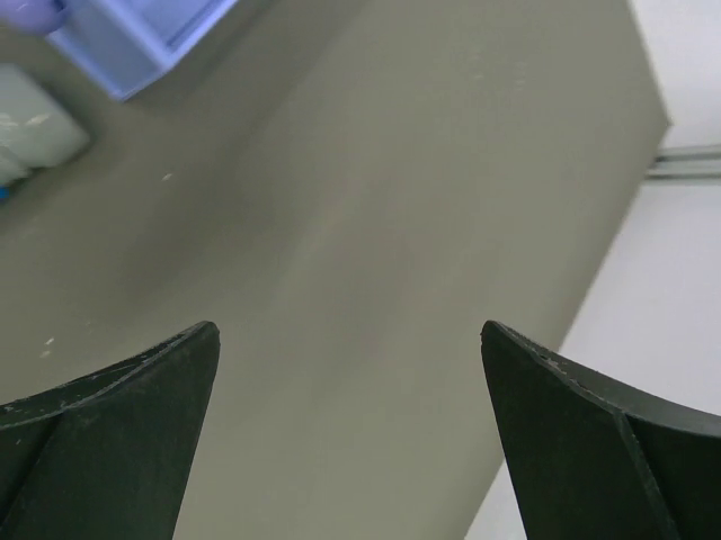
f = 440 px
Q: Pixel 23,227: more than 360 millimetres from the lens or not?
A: No.
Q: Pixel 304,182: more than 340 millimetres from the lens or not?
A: No.
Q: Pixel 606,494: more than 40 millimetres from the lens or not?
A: Yes.
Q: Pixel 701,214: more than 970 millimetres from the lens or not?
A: No.
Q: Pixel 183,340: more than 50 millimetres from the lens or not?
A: Yes.
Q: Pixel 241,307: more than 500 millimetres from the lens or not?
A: No.
